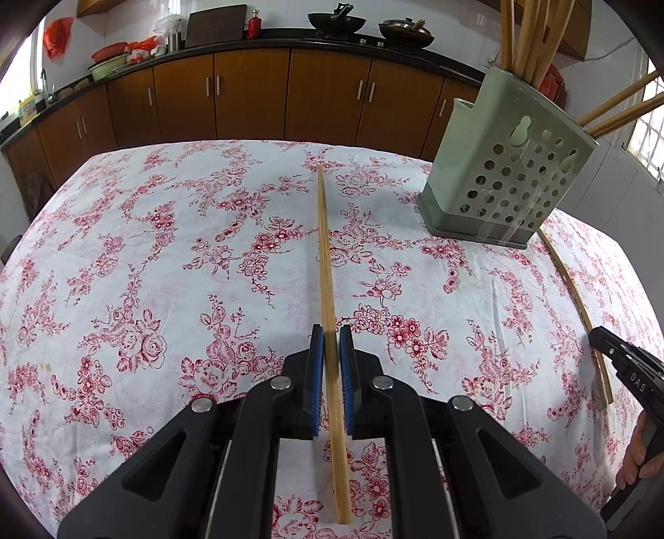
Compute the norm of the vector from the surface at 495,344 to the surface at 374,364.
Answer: Approximately 0.103 meters
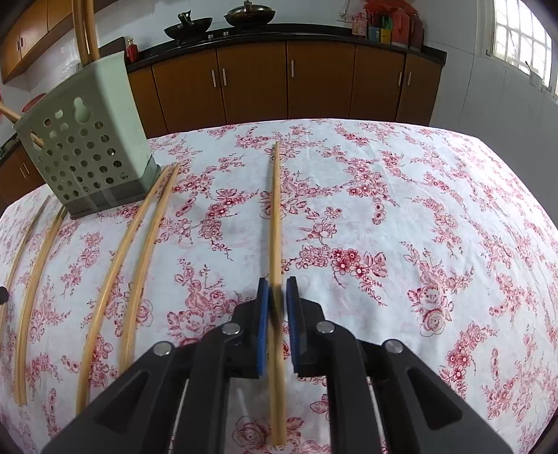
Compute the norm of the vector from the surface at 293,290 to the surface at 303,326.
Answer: Approximately 0.026 meters
